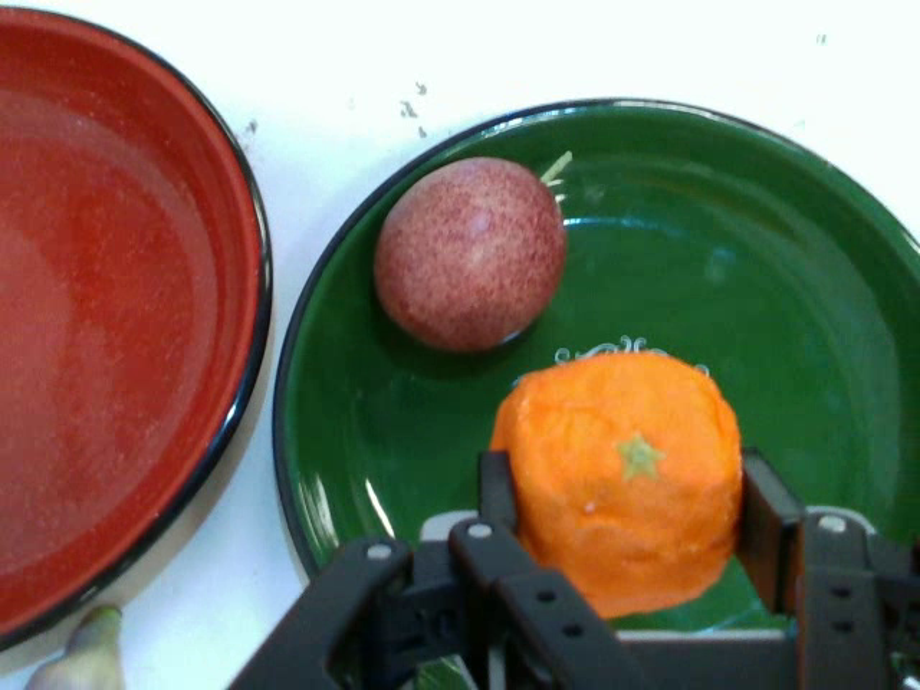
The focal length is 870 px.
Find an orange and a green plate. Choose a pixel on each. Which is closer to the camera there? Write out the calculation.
Orange: at (621, 442), depth: about 16.6 cm
Green plate: at (726, 250), depth: about 31.9 cm
Compare the depths: 16.6 < 31.9
Closer to the camera: orange
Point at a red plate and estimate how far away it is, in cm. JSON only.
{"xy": [135, 265], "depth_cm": 33.1}
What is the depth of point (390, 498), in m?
0.296
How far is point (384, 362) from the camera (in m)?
0.309
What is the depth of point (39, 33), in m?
0.331
